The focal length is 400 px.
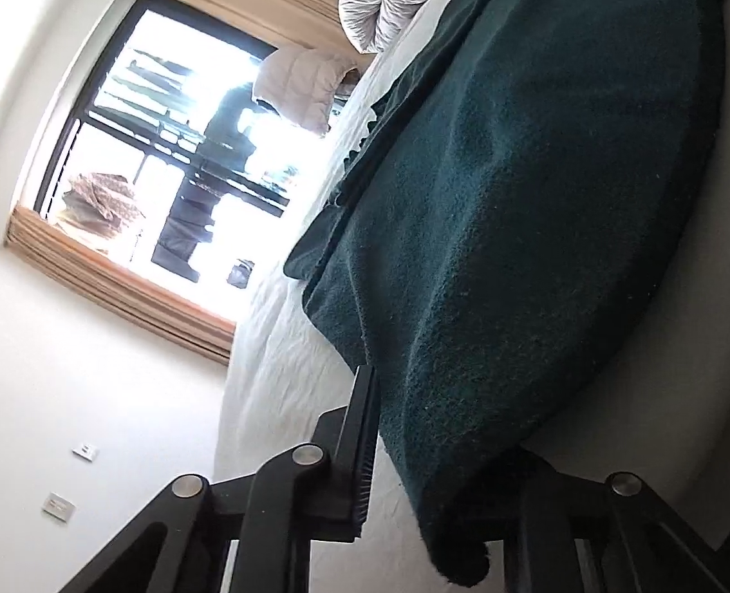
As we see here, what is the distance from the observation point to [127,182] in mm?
2956

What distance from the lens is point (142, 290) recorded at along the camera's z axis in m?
2.280

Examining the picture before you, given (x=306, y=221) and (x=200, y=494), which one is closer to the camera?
(x=200, y=494)

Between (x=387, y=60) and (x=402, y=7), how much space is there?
0.392 metres

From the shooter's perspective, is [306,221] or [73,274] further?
[73,274]

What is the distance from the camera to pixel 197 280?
3705mm

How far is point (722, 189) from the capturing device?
77 mm

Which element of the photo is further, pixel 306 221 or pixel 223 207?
pixel 223 207

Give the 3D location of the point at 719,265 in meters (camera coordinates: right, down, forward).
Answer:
(0.092, -0.007, 0.074)

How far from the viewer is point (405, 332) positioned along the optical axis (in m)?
0.205

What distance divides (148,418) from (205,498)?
6.006 ft

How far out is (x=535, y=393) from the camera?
0.093 m

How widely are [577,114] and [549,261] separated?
0.222 ft

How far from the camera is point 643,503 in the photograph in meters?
0.057

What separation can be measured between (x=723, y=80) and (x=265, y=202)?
2715mm

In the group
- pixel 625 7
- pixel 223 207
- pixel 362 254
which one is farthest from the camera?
pixel 223 207

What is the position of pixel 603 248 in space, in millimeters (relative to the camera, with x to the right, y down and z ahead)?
(69, -14, 101)

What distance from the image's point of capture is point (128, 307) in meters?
2.277

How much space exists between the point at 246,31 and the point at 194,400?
2286mm

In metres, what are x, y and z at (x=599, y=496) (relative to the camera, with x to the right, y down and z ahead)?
(0.047, 0.042, 0.064)

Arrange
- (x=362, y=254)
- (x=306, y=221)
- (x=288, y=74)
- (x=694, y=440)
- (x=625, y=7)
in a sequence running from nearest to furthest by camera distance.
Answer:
(x=694, y=440)
(x=625, y=7)
(x=362, y=254)
(x=306, y=221)
(x=288, y=74)

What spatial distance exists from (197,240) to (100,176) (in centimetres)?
118.8

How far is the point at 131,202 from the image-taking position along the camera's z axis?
9.574 feet
